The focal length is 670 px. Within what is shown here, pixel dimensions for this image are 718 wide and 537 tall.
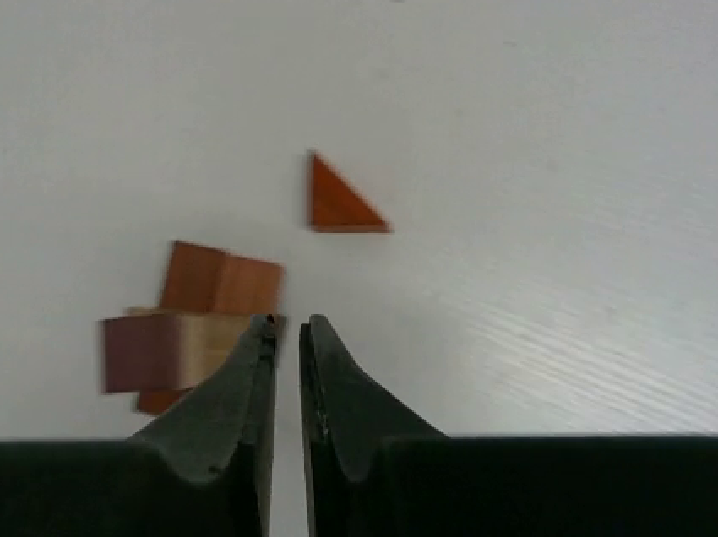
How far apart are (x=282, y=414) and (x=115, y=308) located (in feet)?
1.041

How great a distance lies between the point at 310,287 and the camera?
0.369m

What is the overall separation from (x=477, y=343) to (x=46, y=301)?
9.85 inches

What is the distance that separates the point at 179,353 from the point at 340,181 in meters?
0.131

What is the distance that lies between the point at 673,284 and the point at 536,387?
8.6cm

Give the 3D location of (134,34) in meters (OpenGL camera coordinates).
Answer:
(-0.140, 0.146, -0.395)

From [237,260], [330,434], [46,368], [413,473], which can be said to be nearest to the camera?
[413,473]

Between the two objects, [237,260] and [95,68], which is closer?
[237,260]

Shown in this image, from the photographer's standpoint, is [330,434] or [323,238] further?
[323,238]

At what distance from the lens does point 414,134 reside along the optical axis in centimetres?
37.1

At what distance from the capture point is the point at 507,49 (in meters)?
0.370

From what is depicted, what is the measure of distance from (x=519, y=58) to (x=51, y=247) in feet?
0.965

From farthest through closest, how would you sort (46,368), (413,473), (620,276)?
(46,368), (620,276), (413,473)

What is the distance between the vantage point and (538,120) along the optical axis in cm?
36.5

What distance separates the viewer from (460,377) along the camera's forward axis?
357 millimetres

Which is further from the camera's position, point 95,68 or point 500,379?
point 95,68

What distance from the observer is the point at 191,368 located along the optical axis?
26.9 cm

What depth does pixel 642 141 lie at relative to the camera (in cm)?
35.8

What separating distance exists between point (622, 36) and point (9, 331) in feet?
1.279

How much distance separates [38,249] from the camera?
38.8cm

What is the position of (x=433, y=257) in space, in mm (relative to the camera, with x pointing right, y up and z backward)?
(39, 6, -364)

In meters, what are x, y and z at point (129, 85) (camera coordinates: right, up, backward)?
(-0.142, 0.113, -0.392)

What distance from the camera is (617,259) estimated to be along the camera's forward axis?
354mm
